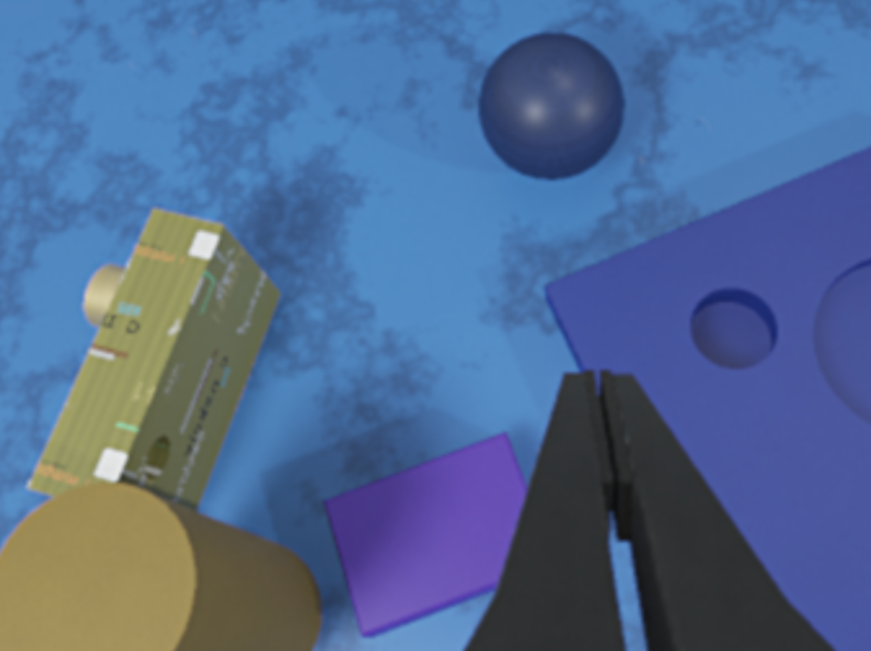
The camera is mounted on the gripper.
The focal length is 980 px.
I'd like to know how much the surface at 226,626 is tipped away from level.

~90°

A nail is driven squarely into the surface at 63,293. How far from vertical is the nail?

~0°

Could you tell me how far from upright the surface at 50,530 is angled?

~90°

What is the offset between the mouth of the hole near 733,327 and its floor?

~11 millimetres

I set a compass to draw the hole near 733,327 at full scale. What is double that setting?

~23 millimetres

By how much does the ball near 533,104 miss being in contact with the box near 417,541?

~73 millimetres

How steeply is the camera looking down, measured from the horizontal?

~69°

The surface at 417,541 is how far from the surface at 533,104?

~119 millimetres

